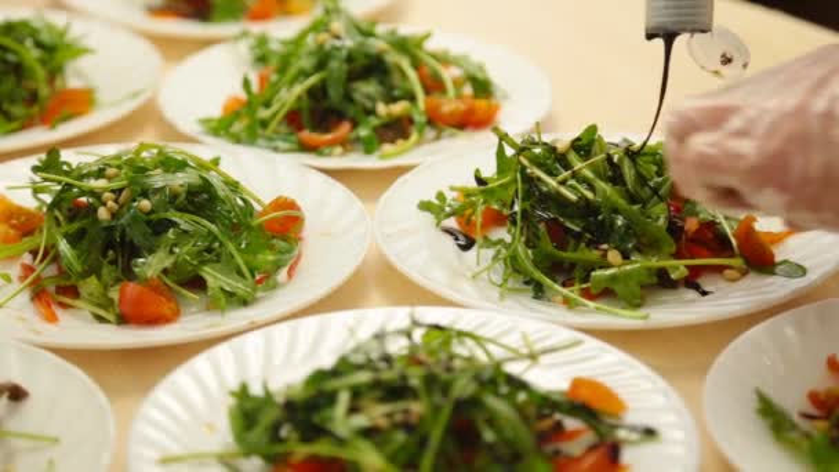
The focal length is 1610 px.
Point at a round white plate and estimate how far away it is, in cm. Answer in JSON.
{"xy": [233, 62], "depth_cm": 99.8}
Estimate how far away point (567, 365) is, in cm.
66.3
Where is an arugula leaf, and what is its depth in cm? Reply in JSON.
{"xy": [624, 282], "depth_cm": 71.7}
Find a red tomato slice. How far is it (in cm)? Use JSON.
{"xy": [148, 302], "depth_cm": 71.1}
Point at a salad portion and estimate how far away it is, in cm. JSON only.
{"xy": [595, 225], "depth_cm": 75.0}
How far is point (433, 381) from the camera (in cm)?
60.5
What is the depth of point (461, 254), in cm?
77.1
